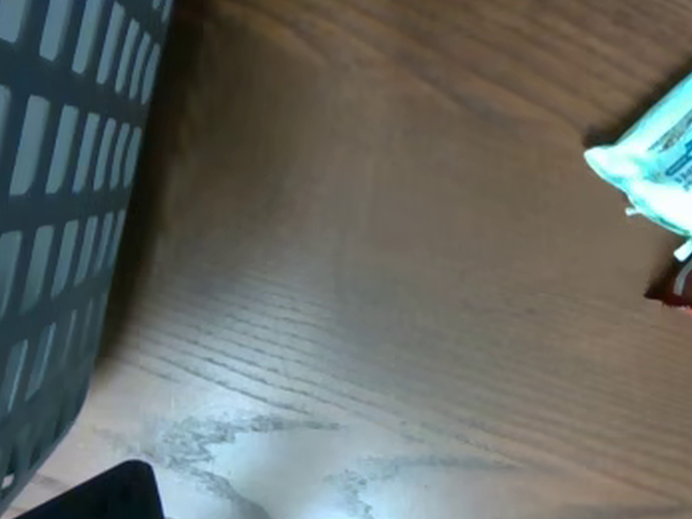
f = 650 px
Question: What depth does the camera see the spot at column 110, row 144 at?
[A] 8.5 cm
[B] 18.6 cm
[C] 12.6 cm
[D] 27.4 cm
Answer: [D]

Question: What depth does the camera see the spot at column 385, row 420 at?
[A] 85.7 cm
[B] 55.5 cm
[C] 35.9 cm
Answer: [C]

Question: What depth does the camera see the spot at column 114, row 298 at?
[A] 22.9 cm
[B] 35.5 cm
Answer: [B]

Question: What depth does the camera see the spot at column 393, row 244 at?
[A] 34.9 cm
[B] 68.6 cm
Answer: [A]

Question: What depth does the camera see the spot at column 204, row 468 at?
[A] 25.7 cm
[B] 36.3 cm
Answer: [B]

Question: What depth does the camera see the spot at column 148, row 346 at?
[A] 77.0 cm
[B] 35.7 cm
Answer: [B]

